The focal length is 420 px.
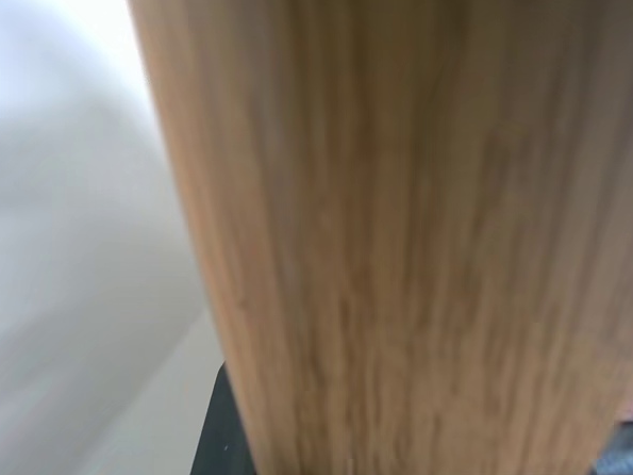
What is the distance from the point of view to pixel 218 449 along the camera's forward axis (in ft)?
0.242

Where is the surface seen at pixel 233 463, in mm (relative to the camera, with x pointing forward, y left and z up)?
(72, 14, -39)

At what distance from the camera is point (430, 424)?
62 millimetres

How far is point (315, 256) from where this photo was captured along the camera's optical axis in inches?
2.01

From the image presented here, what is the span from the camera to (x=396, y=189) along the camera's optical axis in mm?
46

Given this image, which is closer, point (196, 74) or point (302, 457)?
point (196, 74)

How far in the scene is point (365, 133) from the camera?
0.044 meters

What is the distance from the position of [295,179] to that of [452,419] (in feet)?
0.139

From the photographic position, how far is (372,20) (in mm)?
40

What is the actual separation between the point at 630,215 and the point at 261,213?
42mm

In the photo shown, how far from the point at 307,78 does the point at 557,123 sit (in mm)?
26

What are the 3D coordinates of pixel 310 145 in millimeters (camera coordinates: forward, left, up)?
(45, 1, 10)

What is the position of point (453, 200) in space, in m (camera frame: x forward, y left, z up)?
(0.047, -0.015, 0.004)

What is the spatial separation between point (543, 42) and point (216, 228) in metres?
0.040

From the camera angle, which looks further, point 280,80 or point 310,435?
point 310,435

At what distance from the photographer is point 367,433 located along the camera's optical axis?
0.209ft

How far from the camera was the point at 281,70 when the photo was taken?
0.140 feet

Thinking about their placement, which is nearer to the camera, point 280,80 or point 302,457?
point 280,80

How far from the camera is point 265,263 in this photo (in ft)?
0.172
